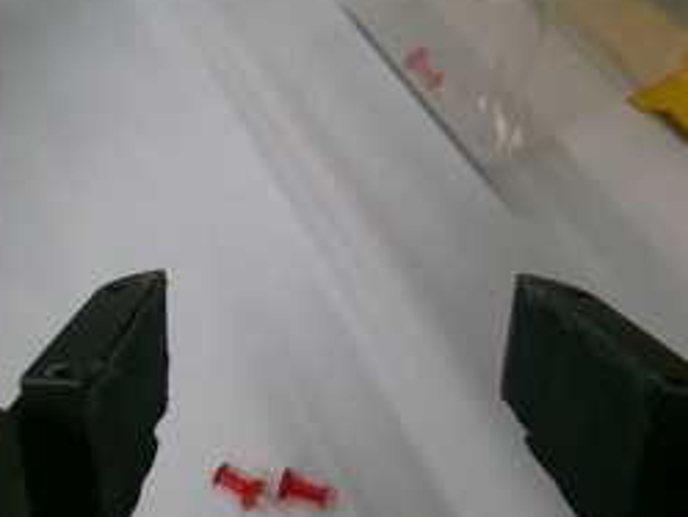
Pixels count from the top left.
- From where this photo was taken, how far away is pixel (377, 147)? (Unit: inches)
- Approx. 8.9 in
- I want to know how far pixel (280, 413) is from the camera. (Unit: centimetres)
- Approx. 18.0 cm
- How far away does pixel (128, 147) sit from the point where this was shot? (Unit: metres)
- Approx. 0.228 m
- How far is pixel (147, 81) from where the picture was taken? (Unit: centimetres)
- Approx. 24.4 cm
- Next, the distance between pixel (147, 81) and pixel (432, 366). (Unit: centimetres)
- Approx. 16.3 cm
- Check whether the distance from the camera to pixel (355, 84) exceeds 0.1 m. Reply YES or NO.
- YES
